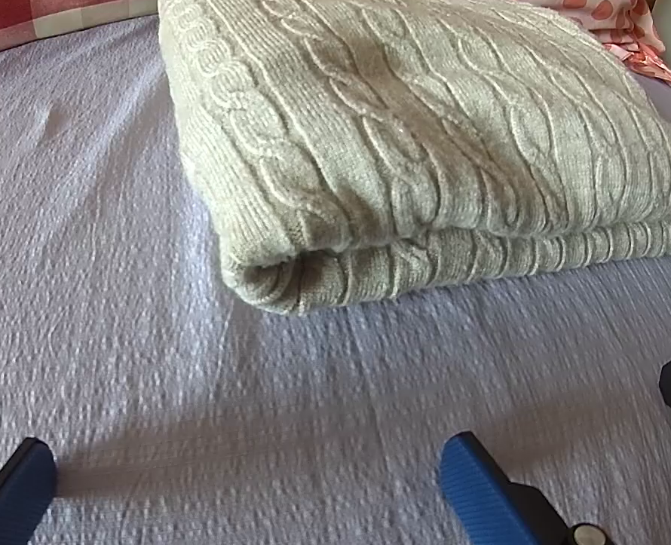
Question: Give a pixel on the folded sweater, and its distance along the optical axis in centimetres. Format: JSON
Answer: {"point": [412, 126], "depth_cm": 12.3}

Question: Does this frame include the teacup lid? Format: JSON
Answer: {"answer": false}

